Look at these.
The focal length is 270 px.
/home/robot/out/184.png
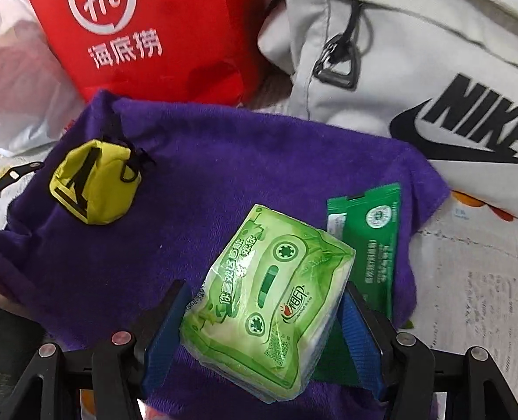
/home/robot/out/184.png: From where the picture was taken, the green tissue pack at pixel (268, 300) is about 99 millimetres away.
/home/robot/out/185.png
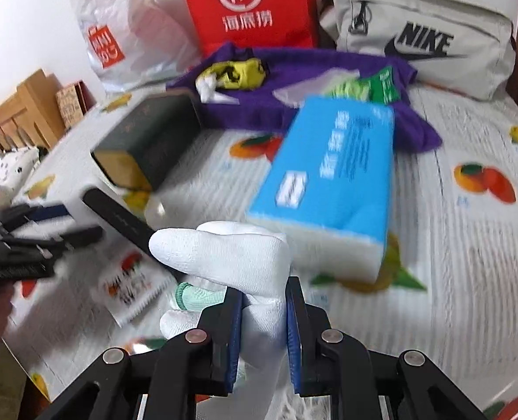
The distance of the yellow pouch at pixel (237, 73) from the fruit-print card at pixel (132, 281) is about 339 millimetres.
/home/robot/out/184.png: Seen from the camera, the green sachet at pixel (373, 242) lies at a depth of 151 millimetres.
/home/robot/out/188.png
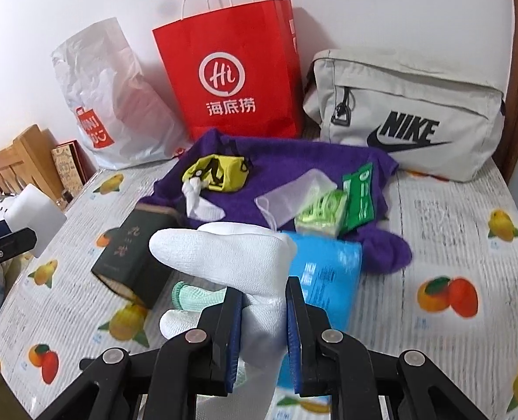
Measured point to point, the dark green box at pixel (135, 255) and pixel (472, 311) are 397 millimetres apart.
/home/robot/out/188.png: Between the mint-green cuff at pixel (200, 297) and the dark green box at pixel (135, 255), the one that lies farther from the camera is the dark green box.
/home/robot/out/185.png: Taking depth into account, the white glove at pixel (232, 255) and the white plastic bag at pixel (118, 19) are 514 millimetres apart.
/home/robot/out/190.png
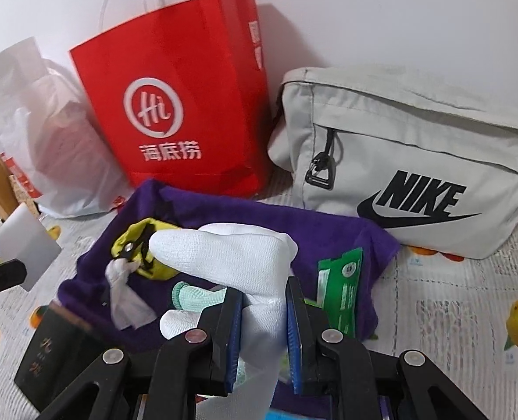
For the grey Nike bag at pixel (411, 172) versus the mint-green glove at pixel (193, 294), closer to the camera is the mint-green glove.
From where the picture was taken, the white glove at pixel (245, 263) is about 106 millimetres away.
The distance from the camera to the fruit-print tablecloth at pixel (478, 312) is 210 millimetres.
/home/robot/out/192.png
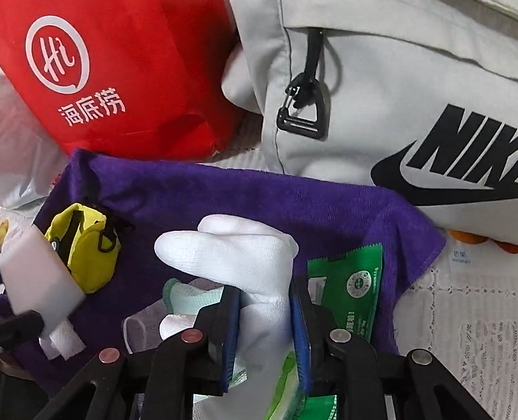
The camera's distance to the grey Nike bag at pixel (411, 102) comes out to 115 millimetres.
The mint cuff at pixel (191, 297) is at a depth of 130 millimetres.
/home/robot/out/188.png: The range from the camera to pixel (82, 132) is 507 millimetres.
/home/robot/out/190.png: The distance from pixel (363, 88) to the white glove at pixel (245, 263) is 215 millimetres.
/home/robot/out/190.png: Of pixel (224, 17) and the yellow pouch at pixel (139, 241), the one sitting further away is the yellow pouch at pixel (139, 241).
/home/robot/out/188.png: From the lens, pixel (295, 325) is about 83 millimetres away.
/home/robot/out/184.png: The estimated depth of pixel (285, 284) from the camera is 101 millimetres.
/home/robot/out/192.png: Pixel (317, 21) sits 116 millimetres from the camera.
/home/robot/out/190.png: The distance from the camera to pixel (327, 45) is 313 millimetres.
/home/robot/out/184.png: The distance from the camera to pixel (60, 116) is 279 millimetres.
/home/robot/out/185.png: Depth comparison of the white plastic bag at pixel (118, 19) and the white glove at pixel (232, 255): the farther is the white plastic bag.
